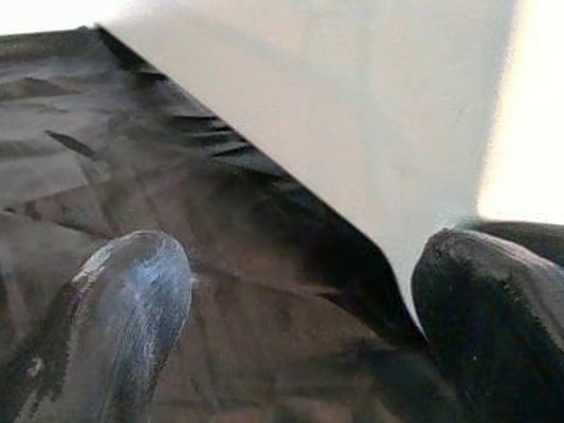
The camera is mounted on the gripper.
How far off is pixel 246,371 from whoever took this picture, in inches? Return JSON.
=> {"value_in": 7.4}
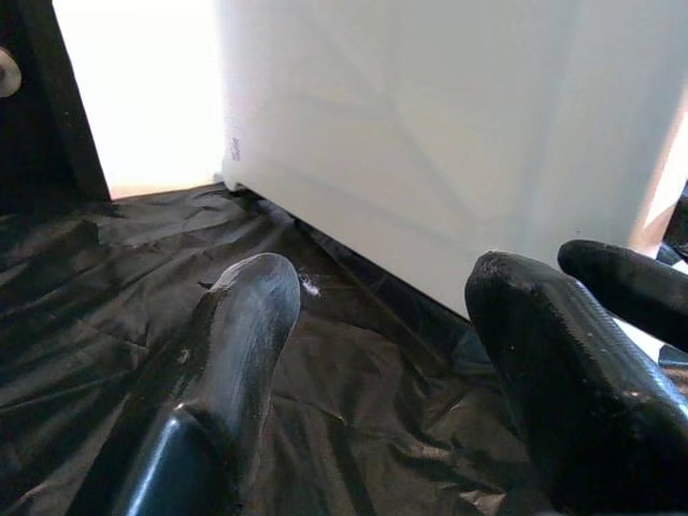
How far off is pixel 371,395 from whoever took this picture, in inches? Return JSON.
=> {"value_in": 10.4}
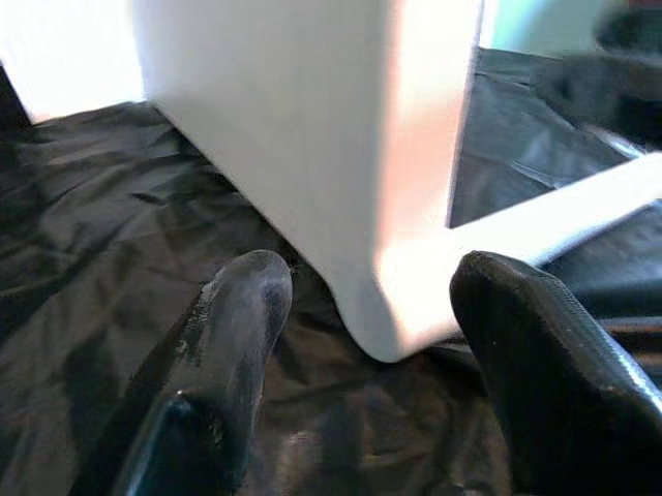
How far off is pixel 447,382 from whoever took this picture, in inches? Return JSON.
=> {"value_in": 7.3}
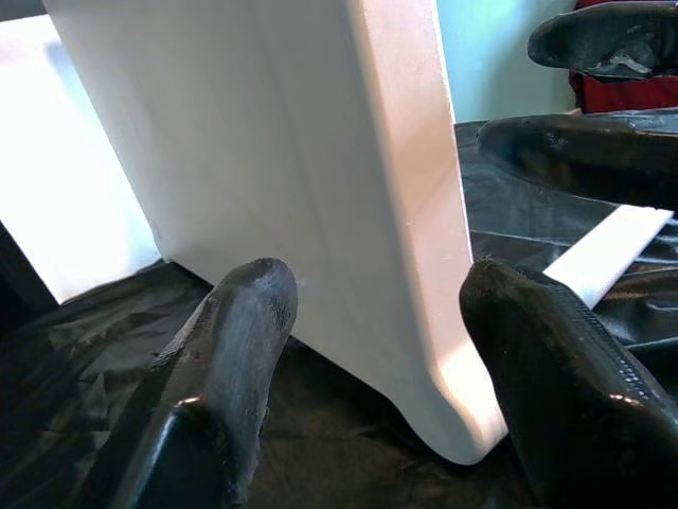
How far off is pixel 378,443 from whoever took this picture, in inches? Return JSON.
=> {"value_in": 8.8}
